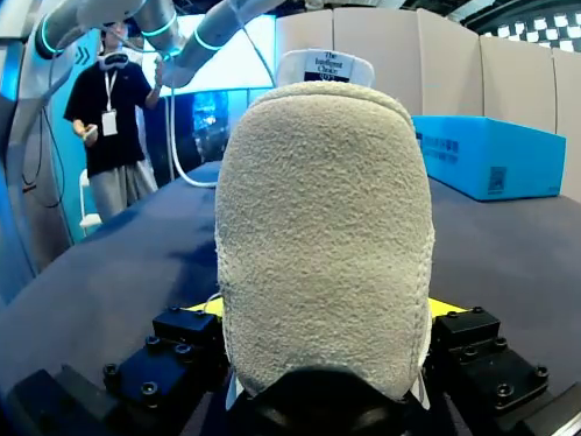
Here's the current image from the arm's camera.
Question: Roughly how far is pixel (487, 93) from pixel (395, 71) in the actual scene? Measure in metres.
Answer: My estimate is 0.98m.

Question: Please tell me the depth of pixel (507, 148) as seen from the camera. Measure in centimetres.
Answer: Roughly 28cm.

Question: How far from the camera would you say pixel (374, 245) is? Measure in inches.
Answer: Depth: 2in.

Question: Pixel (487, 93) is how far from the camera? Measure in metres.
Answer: Its depth is about 1.45m.

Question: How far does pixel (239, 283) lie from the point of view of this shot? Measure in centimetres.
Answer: 7cm or so.

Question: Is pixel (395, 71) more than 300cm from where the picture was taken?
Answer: no

